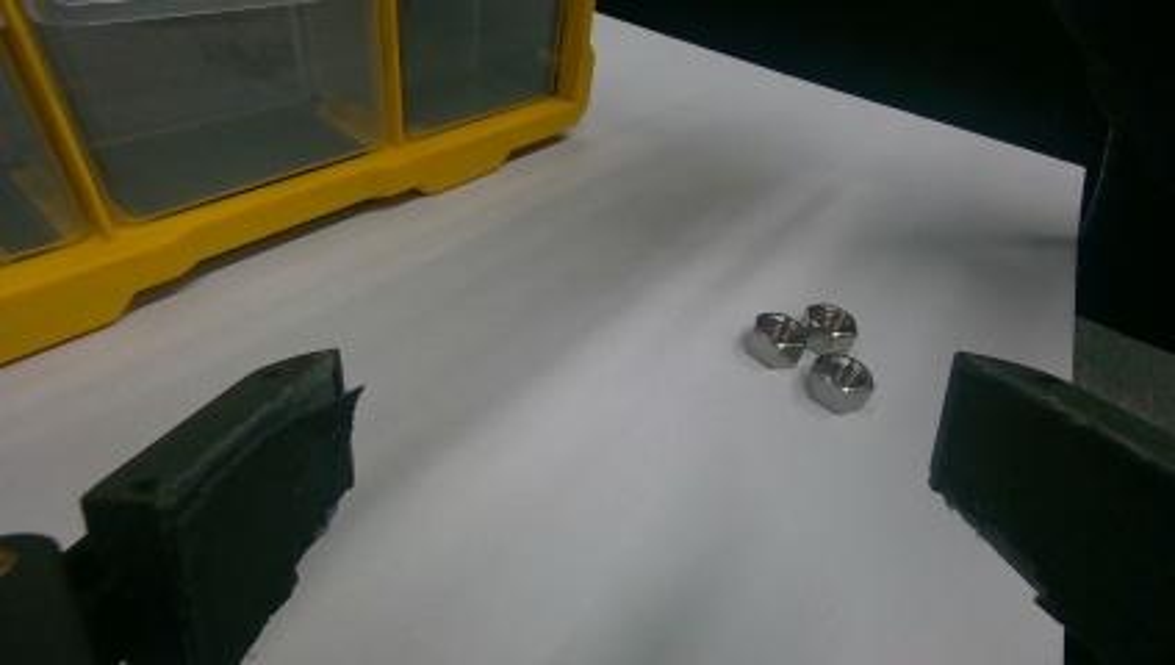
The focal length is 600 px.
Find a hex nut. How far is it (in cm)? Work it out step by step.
Pixel: (829, 325)
Edges: (807, 328), (854, 328)
Apparent span = 854 − 807 = 47 px
Real span ≈ 2.0 cm
Distance from the camera = focal length × real span / apparent span = 600 × 2.0 / 47 = 25.5 cm
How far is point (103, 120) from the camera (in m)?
0.189
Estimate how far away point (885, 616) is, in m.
0.170
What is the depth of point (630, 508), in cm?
18.5
